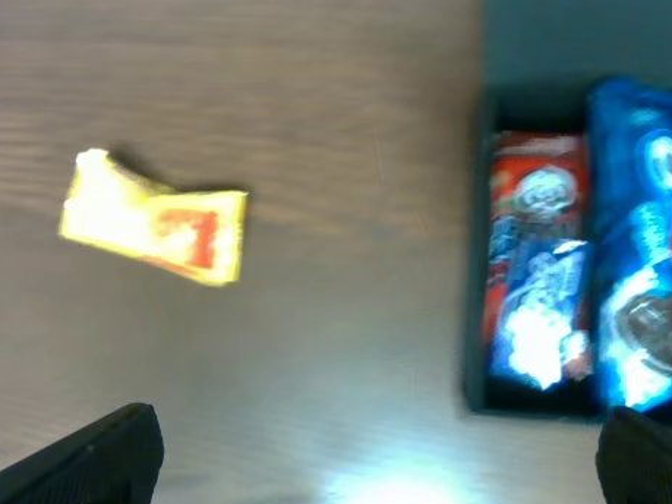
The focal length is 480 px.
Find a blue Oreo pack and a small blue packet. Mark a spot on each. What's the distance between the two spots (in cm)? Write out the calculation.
Blue Oreo pack: at (633, 110), depth ≈ 24.9 cm
Small blue packet: at (542, 343), depth ≈ 25.4 cm
Gap in the image plane ≈ 13.2 cm
Depth gap = 25.4 - 24.9 = 0.5 cm
Distance = sqrt(gap in the image plane^2 + depth gap^2) = sqrt(13.2^2 + 0.5^2) = 13.2 cm
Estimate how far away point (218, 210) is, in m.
0.335
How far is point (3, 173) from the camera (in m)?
0.378
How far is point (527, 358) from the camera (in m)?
0.254
